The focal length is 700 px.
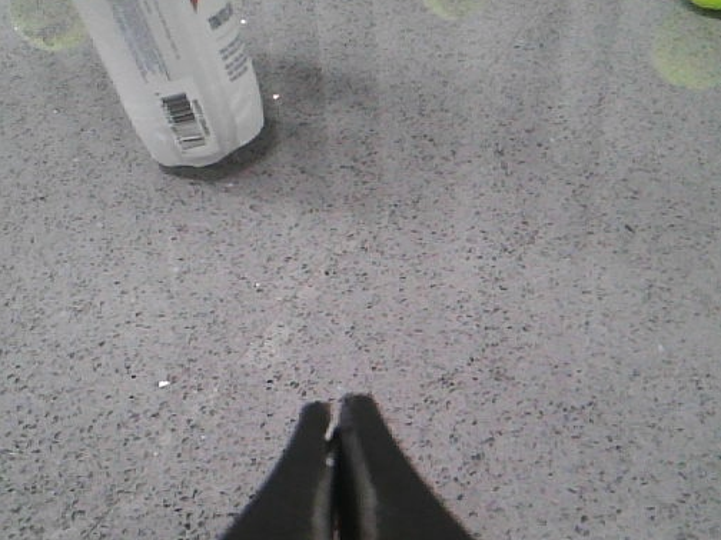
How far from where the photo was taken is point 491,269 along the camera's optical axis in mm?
338

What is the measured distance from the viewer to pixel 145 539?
0.250 metres

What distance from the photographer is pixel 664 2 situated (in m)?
0.520

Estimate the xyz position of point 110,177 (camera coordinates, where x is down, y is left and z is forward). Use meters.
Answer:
(-0.052, 0.141, 0.393)

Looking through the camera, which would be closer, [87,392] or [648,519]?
[648,519]

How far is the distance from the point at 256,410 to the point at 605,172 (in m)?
0.230

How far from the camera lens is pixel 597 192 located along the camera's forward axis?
1.232 feet

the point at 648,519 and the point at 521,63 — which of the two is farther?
the point at 521,63

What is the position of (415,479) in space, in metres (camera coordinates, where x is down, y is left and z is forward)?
(0.026, -0.007, 0.089)

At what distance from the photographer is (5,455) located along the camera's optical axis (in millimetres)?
274

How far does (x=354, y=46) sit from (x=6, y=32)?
0.853 feet

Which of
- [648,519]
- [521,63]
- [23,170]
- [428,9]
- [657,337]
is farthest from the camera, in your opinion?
[428,9]

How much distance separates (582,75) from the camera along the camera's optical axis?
1.499ft

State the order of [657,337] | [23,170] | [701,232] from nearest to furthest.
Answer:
[657,337], [701,232], [23,170]

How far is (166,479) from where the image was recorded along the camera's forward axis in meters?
0.266

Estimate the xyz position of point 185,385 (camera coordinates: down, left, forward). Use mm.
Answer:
(48, 74, 295)

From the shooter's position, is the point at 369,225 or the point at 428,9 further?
the point at 428,9

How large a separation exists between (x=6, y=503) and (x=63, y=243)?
14.1 centimetres

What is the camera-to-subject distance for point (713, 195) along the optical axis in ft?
1.219

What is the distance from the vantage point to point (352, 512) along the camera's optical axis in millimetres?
90

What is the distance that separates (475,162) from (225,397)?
0.197m

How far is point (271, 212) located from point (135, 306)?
0.087 meters

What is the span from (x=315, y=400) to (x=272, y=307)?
0.055 metres
